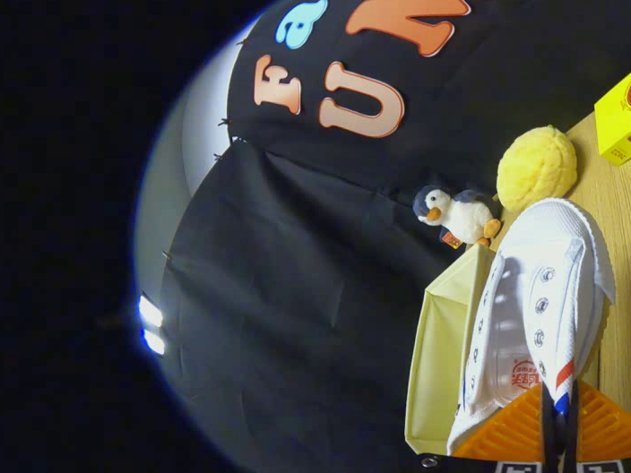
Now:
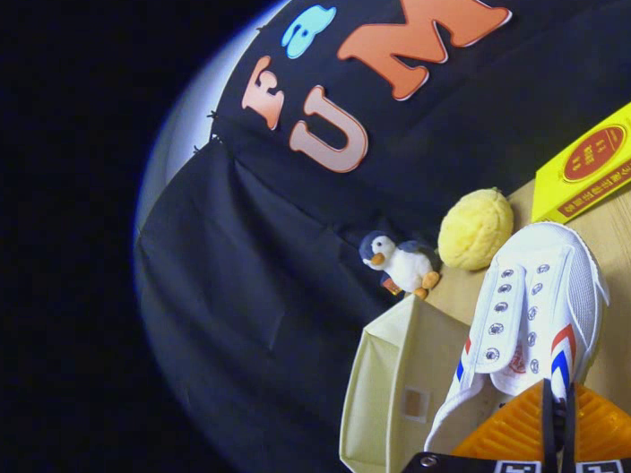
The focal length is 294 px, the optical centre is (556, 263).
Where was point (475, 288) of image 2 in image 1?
hidden
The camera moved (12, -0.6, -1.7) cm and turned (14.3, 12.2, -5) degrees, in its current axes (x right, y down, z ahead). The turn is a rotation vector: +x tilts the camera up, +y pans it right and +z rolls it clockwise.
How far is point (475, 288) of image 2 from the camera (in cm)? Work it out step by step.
Match in image 1: hidden, so can't triangulate
Estimated depth ~ 57.0 cm
